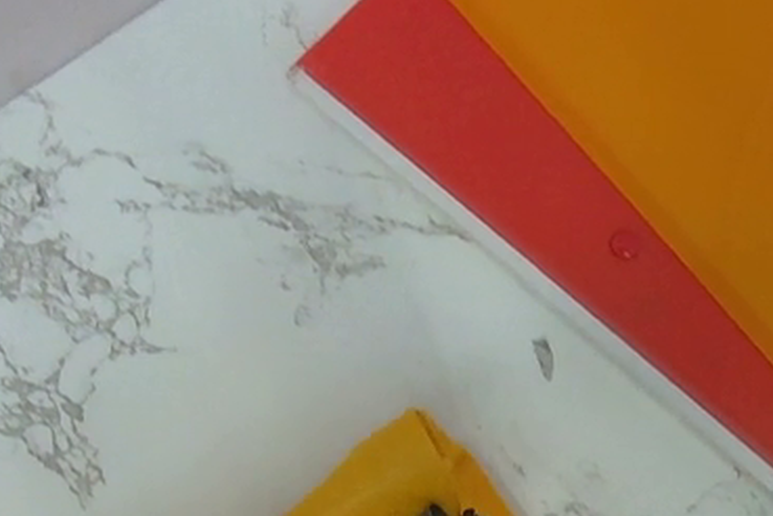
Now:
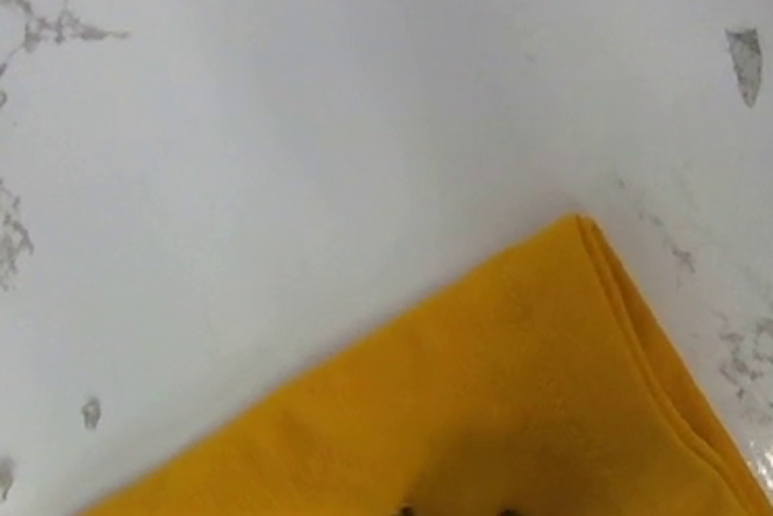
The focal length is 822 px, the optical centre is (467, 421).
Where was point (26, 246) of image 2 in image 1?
[100, 480]
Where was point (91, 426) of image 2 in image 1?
out of view
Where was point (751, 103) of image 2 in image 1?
[549, 379]
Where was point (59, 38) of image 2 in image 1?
[132, 352]
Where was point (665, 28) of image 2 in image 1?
[497, 340]
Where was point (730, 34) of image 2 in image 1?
[533, 342]
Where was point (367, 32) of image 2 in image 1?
[325, 346]
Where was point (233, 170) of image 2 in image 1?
[241, 428]
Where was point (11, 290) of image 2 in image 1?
[88, 509]
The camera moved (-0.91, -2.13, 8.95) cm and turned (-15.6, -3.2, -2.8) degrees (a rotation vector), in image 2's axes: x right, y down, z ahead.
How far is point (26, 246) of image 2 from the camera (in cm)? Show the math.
Same point in image 1: (100, 480)
Lens distortion: small
Corrected for the turn = (100, 480) rotated by (15.6, 3.2, 2.8) degrees = (150, 238)
Shift in x = 150 - 26 = 124 px
Pixels from centre = 150 - 467 = -317 px
Depth = (focal length · move right - pixels from centre · move ahead) / shift = (822 · (-0.91) - (-317) · 8.95) / 124 = (-748.02 - (-2837.15)) / 124 = 2089.13 / 124 = 16.8 cm
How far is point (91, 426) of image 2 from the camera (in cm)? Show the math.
Same point in image 1: out of view, so can't triangulate
Depth by eye ≈ 17.0 cm
